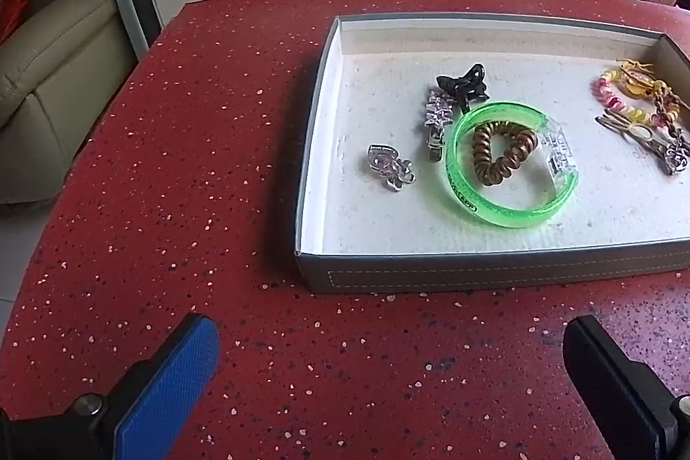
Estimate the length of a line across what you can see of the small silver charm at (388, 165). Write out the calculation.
True size ≈ 3.2 cm
Edges: (368, 147), (409, 184)
Size in the image = sqrt((409 - 368)^2 + (184 - 147)^2) = 55 px
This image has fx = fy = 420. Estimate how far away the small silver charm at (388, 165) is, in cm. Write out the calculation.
Depth = focal length * true size / size in the image = 420 * 3.2 / 55 = 24.4 cm
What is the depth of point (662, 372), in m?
0.156
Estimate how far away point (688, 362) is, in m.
0.157
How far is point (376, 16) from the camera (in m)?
0.293
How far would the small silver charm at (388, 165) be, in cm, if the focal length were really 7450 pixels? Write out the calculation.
Depth = focal length * true size / size in the image = 7450 * 3.2 / 55 = 433.5 cm
